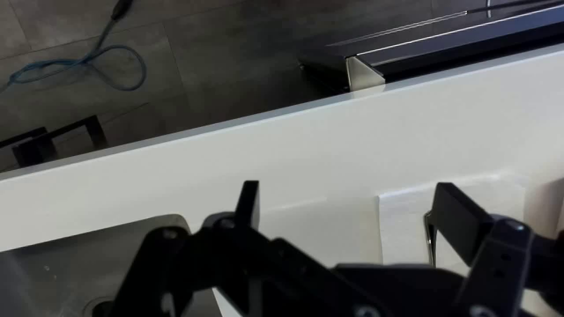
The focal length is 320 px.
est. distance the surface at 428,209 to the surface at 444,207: 28 cm
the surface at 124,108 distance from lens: 128 cm
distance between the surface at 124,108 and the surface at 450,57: 121 cm
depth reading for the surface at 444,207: 15 cm
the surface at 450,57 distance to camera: 40 cm
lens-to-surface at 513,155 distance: 38 cm
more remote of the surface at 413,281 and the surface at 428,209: the surface at 428,209
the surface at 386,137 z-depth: 37 cm
